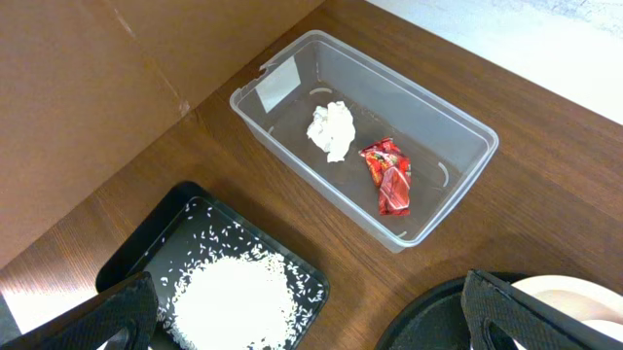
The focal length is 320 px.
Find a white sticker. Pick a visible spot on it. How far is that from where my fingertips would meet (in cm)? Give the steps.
Where the fingertips would meet: at (310, 287), depth ≈ 9.5 cm
White sticker: at (282, 82), depth ≈ 50.2 cm
Forward = object depth - fingertip depth = 50.2 - 9.5 = 40.7 cm
Right of the fingertips ≈ -4.8 cm
Down from the fingertips ≈ -18.3 cm
Straight-line distance = √(forward² + right² + down²) = √(40.7² + (-4.8)² + (-18.3)²) = 44.9 cm
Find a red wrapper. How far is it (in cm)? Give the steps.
Pixel: (387, 161)
Opposite edges: (379, 141), (404, 215)
Apparent span = √((404 - 379)² + (215 - 141)²) = 78 px
True span ≈ 11.4 cm
Depth = focal length · true span / apparent span = 320 · 11.4 / 78 = 46.8 cm
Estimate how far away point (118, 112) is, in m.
0.463
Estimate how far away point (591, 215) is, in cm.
42.4
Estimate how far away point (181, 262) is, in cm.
44.7
